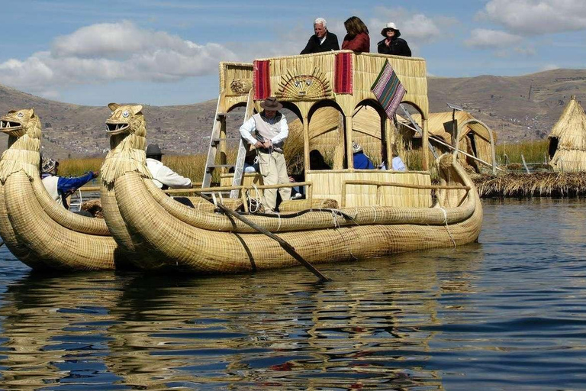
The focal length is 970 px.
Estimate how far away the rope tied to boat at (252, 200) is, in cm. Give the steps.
Endpoints: (252, 184), (255, 213)
True size ≈ 35.9 cm
Size in pixels = √((255 - 252)² + (213 - 184)²) = 29 px
Distance from the camera = focal length × true size / size in pixels = 970 × 35.9 / 29 = 1200.8 cm
